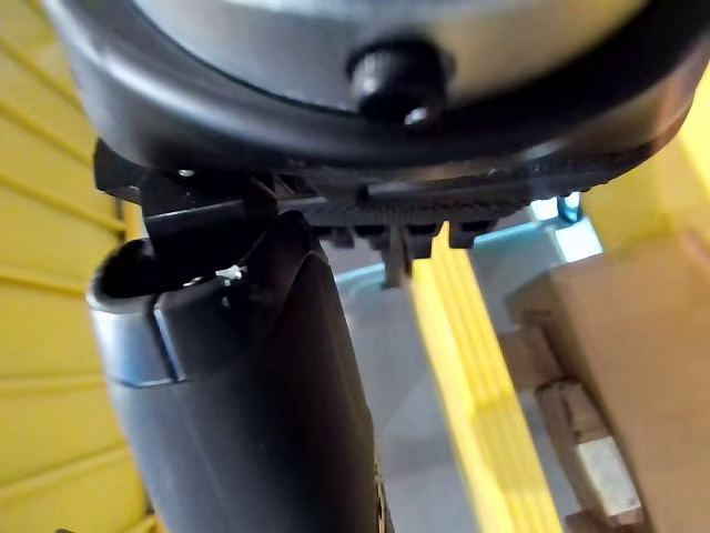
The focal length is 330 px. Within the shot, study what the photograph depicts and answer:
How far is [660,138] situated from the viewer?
0.203ft

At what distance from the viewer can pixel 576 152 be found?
61 millimetres

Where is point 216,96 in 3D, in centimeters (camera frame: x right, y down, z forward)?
(-2.2, -2.7, 5.2)

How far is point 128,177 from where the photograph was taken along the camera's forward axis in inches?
2.83

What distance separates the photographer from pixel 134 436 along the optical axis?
0.061 metres

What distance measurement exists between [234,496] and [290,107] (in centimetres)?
7.1

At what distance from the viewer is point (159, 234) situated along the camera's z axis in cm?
6.1

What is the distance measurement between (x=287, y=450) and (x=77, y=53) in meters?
0.078

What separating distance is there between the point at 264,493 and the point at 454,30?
87mm

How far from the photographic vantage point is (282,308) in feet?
0.202

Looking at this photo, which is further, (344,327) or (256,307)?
(344,327)

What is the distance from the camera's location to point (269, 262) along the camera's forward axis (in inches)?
2.42

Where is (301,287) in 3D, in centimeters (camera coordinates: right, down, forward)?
(-1.2, 0.3, 6.9)

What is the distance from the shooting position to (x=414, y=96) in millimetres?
53

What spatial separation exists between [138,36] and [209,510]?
8.5 centimetres

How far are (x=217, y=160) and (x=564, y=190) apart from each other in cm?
6.7

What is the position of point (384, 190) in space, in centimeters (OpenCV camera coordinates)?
(0.5, -1.7, 6.9)

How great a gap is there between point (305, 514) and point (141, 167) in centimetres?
7.9

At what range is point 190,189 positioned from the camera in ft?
0.202

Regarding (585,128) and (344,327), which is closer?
(585,128)
